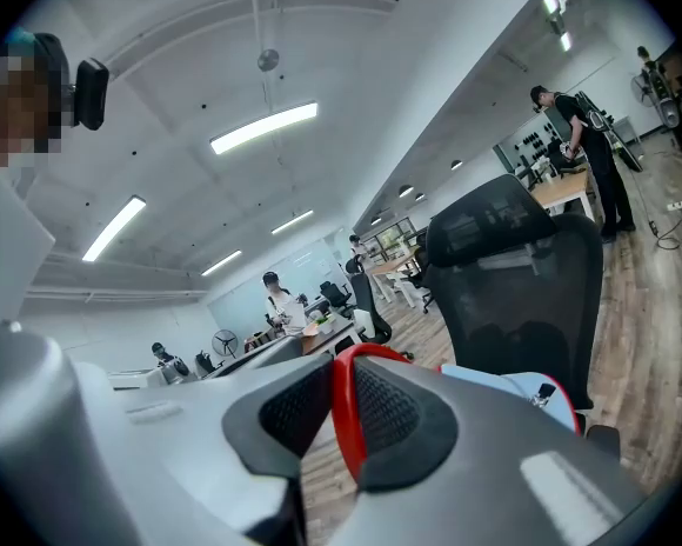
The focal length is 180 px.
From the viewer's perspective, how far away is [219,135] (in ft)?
4.079

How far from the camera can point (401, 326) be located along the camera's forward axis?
7.915 ft

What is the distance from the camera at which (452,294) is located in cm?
52.9

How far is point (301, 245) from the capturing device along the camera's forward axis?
5522mm

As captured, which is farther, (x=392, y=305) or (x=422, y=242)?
(x=392, y=305)

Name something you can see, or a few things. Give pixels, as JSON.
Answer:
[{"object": "red strap", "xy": [343, 419]}, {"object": "chair", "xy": [521, 273]}]

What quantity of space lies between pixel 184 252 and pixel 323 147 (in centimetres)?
445.1

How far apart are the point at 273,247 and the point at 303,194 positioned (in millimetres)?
1894

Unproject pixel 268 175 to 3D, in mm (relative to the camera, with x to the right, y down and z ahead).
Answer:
(-1576, -2095, 3403)

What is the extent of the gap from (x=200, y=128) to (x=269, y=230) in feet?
12.569

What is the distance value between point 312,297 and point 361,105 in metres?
4.866

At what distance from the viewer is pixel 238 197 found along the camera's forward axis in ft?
11.258

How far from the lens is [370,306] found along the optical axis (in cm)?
158.6

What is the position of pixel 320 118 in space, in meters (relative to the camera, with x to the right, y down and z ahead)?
(-0.379, -2.772, 2.557)

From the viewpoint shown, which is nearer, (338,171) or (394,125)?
(394,125)

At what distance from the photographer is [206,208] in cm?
310.5

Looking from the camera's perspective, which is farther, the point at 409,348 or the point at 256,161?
the point at 256,161

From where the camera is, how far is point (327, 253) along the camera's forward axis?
5631 mm
